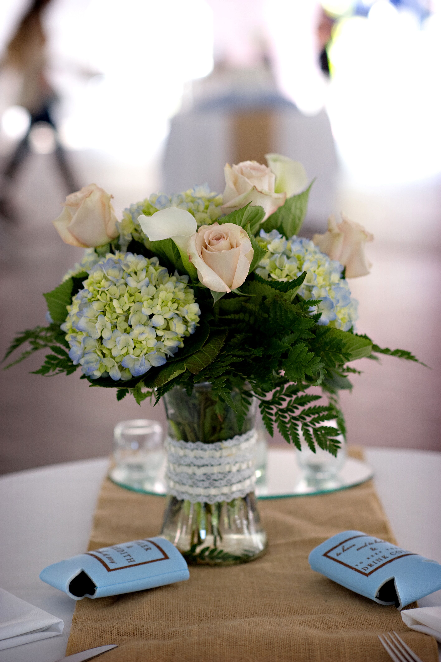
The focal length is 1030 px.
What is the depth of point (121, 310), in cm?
89.8
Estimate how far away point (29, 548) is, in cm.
102.4
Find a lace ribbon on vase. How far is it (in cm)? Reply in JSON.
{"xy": [211, 469], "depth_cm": 98.1}
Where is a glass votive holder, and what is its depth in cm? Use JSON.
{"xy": [320, 465], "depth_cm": 117.6}
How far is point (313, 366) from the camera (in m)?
0.903
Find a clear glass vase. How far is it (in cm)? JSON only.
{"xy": [205, 518], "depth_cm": 99.1}
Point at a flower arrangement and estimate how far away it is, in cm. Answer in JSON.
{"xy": [212, 303], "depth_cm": 93.8}
